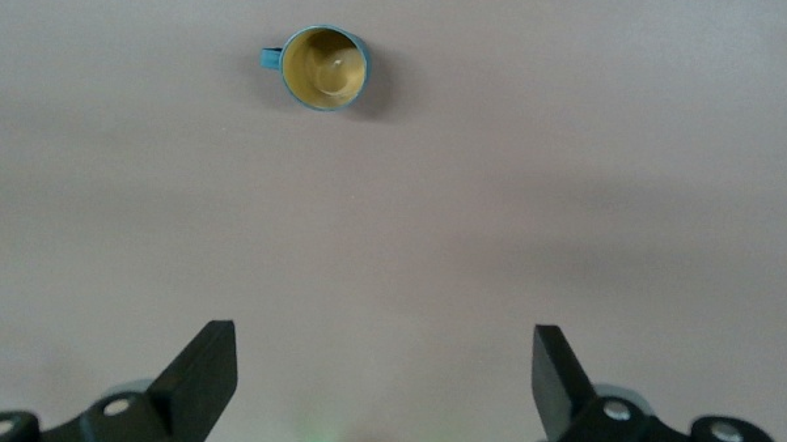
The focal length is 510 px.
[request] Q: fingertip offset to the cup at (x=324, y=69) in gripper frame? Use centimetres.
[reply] About 9.6 centimeters left, 10.3 centimeters up and 42.5 centimeters forward.
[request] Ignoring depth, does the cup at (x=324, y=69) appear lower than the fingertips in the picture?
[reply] No.
